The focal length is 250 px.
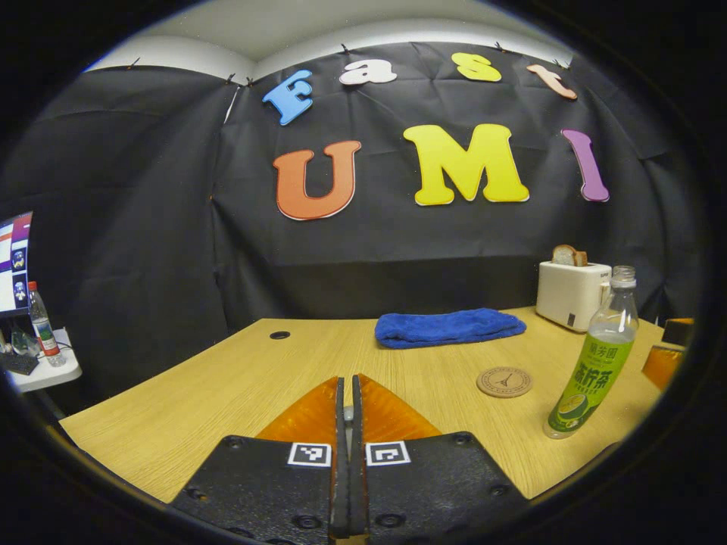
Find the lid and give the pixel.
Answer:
(349, 412)

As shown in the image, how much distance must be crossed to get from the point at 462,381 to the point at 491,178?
0.581 metres

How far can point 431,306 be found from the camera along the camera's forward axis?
644 millimetres

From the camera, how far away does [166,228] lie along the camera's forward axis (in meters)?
0.604

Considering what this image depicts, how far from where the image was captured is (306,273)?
0.704m

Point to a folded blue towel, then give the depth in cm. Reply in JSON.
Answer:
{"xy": [447, 328], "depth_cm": 49.1}

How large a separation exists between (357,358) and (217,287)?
64.0 centimetres

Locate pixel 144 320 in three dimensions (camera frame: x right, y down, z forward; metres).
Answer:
(-0.704, 0.175, 0.523)

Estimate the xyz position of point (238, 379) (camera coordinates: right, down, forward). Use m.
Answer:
(-0.208, 0.206, 0.329)

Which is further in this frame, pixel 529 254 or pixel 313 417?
pixel 529 254

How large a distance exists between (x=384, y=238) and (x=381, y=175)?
21.6 centimetres

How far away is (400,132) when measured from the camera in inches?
24.30

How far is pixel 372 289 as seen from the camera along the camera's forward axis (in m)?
0.670

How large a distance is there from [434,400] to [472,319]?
28.9 centimetres

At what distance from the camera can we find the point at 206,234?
74.0cm

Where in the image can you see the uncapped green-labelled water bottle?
(591, 363)

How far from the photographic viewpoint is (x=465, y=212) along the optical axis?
594 mm

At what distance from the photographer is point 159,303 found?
57.7 cm

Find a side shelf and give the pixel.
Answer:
(42, 371)

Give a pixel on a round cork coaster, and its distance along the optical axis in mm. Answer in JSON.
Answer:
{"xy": [504, 381], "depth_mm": 268}
